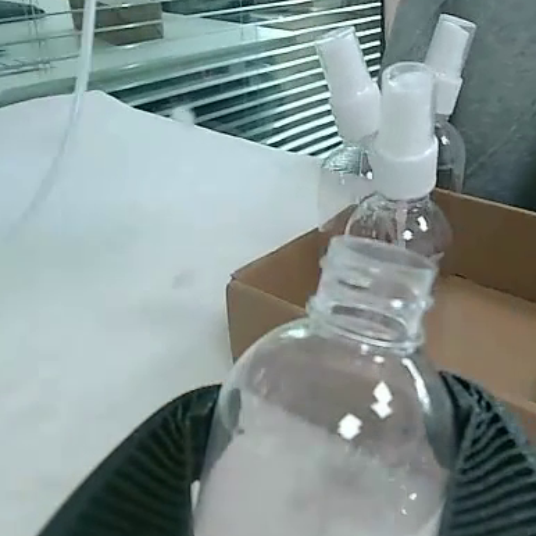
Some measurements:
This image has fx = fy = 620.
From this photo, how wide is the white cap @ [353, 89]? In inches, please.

0.7 in.

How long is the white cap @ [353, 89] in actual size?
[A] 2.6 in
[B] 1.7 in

B

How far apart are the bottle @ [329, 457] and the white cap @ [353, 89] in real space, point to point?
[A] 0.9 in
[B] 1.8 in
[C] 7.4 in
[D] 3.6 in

C

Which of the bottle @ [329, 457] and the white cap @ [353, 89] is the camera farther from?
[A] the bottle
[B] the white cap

B

